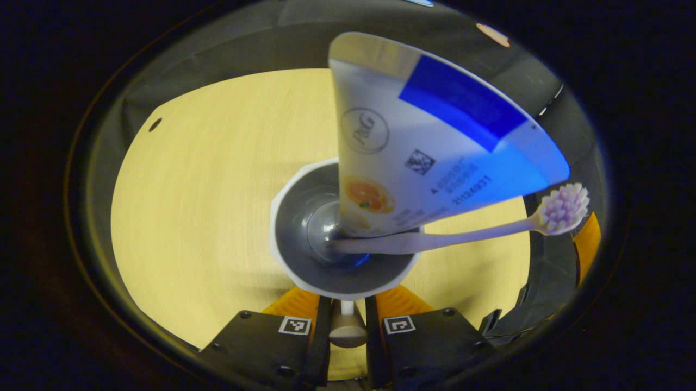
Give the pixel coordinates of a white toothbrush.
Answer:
(471, 237)

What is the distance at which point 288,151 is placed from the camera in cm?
26.4

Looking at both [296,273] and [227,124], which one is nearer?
[296,273]

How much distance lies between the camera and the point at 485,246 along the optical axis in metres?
0.271

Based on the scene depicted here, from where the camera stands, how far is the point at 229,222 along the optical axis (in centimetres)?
21.0

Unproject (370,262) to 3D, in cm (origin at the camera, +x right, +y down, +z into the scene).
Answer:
(1.8, 5.7, 12.9)

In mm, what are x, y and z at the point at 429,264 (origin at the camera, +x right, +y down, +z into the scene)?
(133, 123, 244)

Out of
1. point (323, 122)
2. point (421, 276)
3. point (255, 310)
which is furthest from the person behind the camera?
point (323, 122)

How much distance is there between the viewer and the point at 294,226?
4.85 inches

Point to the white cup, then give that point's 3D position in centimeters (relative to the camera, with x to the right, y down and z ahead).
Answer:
(304,266), at (-2.9, 5.1, 10.5)

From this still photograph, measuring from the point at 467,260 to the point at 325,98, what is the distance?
0.480 meters

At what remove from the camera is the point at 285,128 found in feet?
0.908

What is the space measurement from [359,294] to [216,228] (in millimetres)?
233

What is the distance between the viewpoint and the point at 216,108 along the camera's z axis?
10.45 inches

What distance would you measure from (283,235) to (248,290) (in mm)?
179

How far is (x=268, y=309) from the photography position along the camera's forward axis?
0.077 metres

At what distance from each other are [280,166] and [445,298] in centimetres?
38.6

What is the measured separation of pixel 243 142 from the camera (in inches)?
9.91
